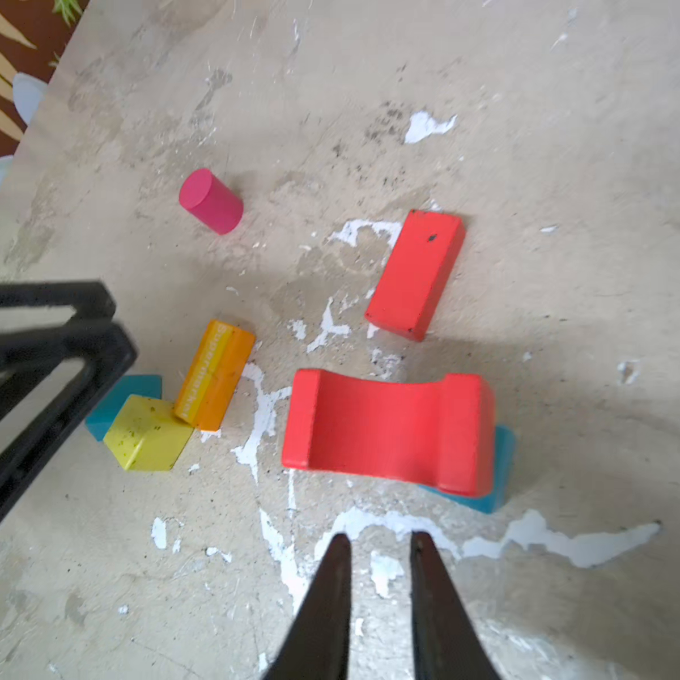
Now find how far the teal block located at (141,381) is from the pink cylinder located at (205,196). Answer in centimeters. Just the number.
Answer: 12.1
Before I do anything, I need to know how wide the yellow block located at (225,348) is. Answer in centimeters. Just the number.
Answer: 2.9
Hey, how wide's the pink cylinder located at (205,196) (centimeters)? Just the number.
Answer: 2.8
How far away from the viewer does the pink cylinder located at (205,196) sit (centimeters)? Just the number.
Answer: 24.8
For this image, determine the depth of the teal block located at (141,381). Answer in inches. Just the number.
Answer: 10.0
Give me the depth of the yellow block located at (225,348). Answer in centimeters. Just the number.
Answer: 22.3
